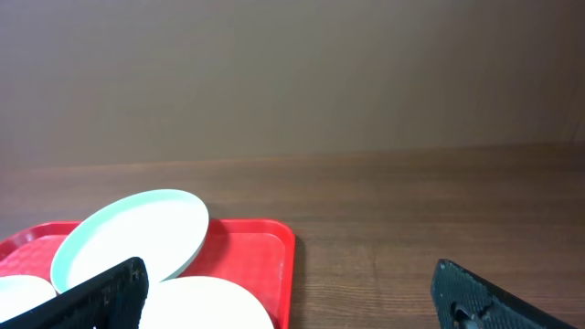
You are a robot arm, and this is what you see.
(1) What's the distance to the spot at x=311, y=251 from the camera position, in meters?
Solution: Roughly 0.363 meters
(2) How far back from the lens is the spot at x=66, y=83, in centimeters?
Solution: Roughly 59.0 centimeters
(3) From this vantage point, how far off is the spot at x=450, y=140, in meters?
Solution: Roughly 0.589 meters
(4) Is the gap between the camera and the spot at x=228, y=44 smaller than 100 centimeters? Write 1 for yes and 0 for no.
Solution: 1
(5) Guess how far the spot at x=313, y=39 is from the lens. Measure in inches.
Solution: Roughly 20.5 inches
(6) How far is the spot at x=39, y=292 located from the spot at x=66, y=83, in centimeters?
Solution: Roughly 44.4 centimeters
